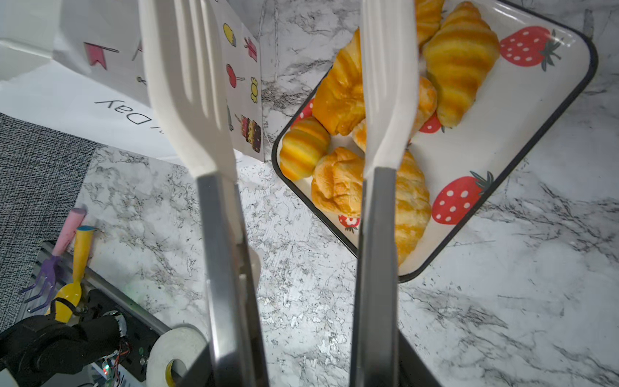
### What's the camera's distance to the tray at (501, 126)? Round it. Reply in plain English.
From the viewpoint of this photo, the tray at (501, 126) is 12 inches away.

### Is the spot at (446, 8) in excess of 5.3 inches from the lens? Answer yes or no.
Yes

### Tell me how far into the scene the spot at (129, 343) sits, measured from the camera. Round it. Reply in plain English.
Relative to the camera, the spot at (129, 343) sits at a depth of 18 inches.

### Which is closer to where the photo was taken from, the spot at (340, 19) or the spot at (125, 59)? Reply in plain English.
In the depth comparison of the spot at (340, 19) and the spot at (125, 59), the closer one is the spot at (125, 59).

### is the spot at (156, 68) further away than 5 inches from cam
Answer yes or no.
No

### From the camera's point of view, is the spot at (121, 50) or the spot at (393, 4) farther away? Reply in plain English.
Of the pair the spot at (393, 4) and the spot at (121, 50), the one farther out is the spot at (121, 50).

